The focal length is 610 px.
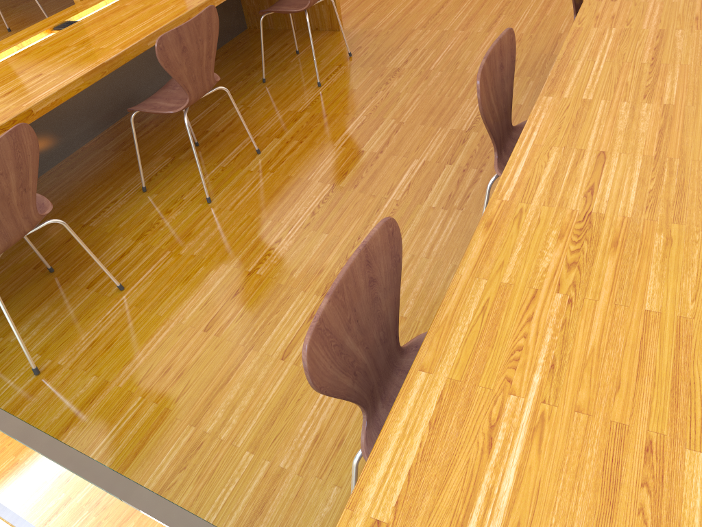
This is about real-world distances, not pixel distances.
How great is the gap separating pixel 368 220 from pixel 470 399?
4.80 feet

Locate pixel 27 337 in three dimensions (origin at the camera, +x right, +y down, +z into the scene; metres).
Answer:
(-1.11, 0.25, 2.09)

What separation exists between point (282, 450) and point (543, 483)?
931 millimetres

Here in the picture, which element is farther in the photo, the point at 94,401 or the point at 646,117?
the point at 94,401

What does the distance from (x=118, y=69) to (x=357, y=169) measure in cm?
158

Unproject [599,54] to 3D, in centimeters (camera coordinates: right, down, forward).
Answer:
(73, -61, 178)

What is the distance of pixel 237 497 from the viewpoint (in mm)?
1524

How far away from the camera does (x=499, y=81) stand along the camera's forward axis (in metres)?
1.78

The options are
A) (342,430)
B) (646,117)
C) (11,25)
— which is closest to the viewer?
(646,117)

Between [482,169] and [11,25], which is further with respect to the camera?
[11,25]

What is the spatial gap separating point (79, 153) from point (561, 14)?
2873 mm

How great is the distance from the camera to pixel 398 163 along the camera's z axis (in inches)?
103

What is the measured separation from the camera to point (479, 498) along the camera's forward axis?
808mm

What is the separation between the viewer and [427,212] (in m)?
2.33

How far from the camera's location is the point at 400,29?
3.83 meters

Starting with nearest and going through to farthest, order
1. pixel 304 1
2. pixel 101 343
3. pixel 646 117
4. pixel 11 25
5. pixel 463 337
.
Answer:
pixel 463 337 → pixel 646 117 → pixel 101 343 → pixel 304 1 → pixel 11 25

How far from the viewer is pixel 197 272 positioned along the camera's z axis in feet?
7.34

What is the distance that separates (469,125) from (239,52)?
183cm

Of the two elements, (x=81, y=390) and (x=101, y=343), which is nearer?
(x=81, y=390)

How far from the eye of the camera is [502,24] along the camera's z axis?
367 centimetres

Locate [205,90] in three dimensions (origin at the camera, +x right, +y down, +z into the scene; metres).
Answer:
(-0.60, -0.71, 2.49)

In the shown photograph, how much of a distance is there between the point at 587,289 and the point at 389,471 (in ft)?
1.61

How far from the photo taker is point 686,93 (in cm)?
154
